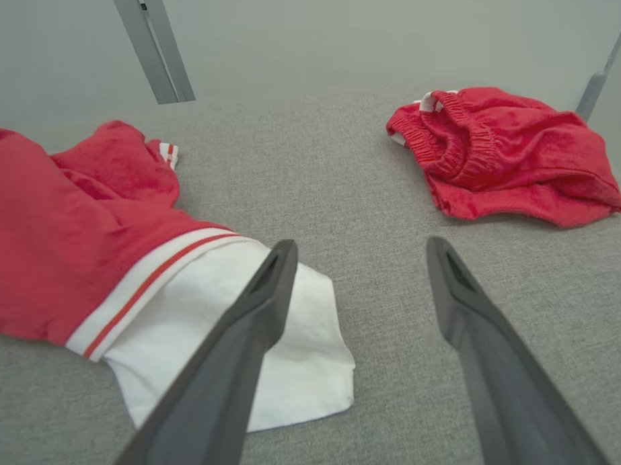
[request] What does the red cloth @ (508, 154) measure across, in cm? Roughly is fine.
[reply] 14
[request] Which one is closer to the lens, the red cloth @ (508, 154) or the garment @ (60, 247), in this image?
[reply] garment
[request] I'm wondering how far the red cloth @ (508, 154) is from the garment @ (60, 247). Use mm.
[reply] 285
